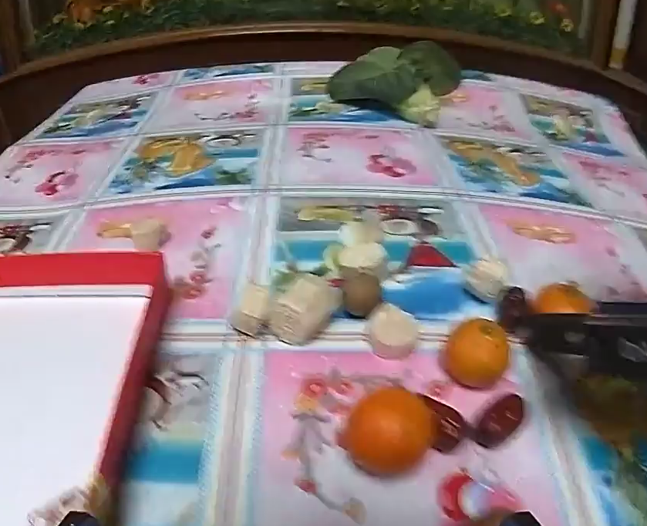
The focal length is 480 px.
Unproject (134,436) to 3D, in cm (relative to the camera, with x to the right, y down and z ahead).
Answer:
(-8.0, 7.0, 17.8)

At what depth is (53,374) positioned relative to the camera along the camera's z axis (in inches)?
7.74

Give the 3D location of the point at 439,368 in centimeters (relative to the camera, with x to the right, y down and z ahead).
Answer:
(5.5, 4.8, 21.5)

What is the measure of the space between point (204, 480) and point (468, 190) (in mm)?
293

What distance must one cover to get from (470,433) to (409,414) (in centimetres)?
4.6

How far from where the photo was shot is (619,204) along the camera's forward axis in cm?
38.5

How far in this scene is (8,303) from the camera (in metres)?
0.237

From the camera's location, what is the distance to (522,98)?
0.569 m

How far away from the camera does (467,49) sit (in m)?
1.228

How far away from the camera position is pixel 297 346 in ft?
0.734

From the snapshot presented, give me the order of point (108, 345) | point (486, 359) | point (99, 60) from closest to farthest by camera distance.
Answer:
point (486, 359) → point (108, 345) → point (99, 60)

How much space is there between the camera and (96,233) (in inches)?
12.12

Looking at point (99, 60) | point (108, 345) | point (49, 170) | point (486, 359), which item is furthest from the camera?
point (99, 60)

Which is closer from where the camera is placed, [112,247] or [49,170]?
[112,247]

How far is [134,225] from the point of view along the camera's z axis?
0.295 m

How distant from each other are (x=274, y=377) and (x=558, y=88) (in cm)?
62.6

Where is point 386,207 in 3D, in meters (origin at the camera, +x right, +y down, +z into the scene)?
(0.044, -0.040, 0.332)

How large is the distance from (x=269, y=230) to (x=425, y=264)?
3.93 inches

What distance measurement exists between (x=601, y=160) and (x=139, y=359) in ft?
1.705

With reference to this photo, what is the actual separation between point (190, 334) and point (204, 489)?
87 mm

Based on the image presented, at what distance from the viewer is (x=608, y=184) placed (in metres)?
0.420

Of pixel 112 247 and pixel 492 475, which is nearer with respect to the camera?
pixel 492 475
